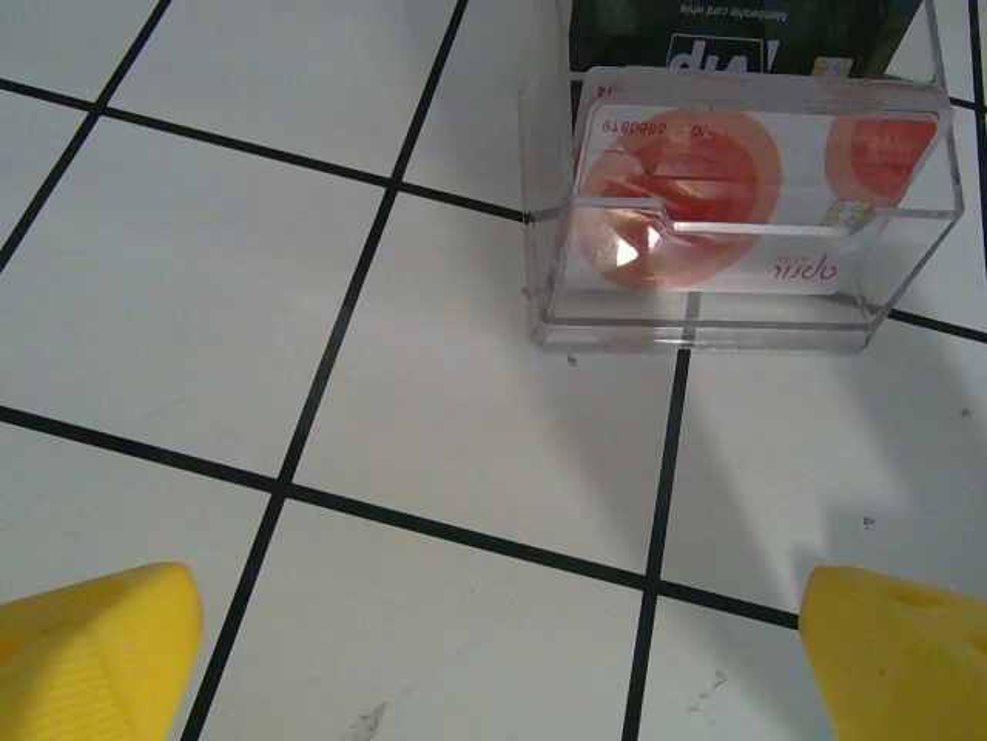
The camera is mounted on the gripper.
Along the gripper's own axes, the red-and-white card located at column 725, row 186 is offset from the fingertips by 58 millimeters to the right, 47 millimeters up and 90 millimeters forward.
